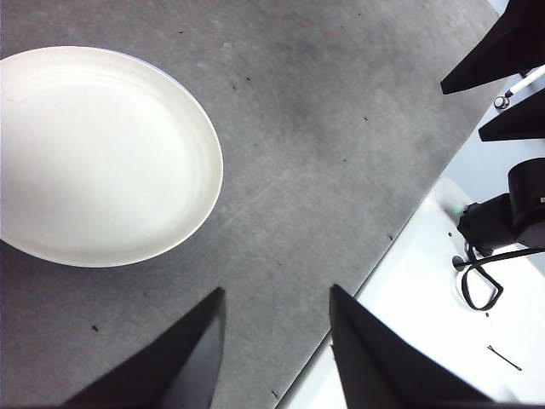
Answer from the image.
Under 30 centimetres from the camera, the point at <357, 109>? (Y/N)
N.
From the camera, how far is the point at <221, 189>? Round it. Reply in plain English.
About 38 centimetres from the camera.
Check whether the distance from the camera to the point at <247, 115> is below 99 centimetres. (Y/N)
Y.
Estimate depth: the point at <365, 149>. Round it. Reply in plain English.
Its depth is about 49 centimetres.
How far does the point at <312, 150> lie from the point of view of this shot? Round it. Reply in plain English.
About 45 centimetres from the camera.
